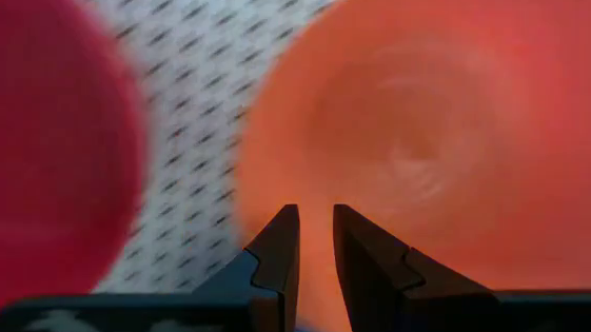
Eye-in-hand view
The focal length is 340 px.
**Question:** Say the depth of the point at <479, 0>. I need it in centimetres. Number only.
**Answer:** 13

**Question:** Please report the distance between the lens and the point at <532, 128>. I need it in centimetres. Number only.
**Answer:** 15

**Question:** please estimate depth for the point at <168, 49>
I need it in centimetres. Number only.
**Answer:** 13

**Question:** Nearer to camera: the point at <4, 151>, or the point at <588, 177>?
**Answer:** point at <4, 151>

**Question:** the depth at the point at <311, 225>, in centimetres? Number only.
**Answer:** 14

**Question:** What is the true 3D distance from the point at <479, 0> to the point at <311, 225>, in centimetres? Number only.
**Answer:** 11

